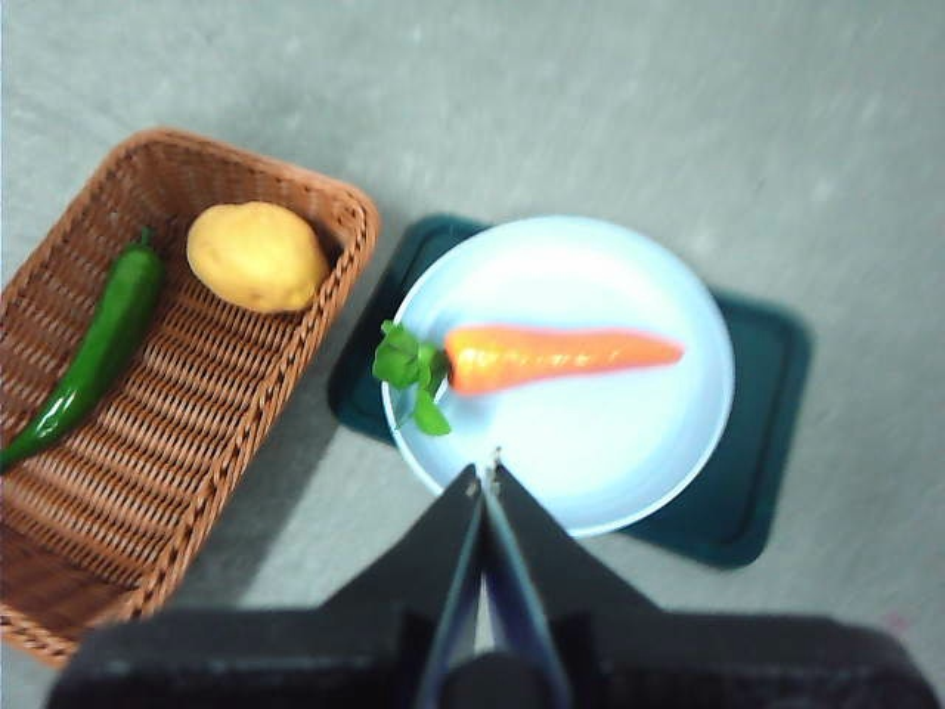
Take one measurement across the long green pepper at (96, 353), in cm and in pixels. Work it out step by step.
Actual span ≈ 13.7 cm
Opposite edges: (38, 452), (157, 253)
Span in pixels = √((157 - 38)² + (452 - 253)²) = 232 px
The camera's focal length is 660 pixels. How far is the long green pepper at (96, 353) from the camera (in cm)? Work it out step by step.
Distance from the camera = focal length × actual span / span in pixels = 660 × 13.7 / 232 = 39.0 cm
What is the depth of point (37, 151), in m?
0.525
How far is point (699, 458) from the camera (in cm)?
35.1
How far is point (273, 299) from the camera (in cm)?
39.2
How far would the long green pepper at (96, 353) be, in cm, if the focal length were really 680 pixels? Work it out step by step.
Distance from the camera = focal length × actual span / span in pixels = 680 × 13.7 / 232 = 40.2 cm
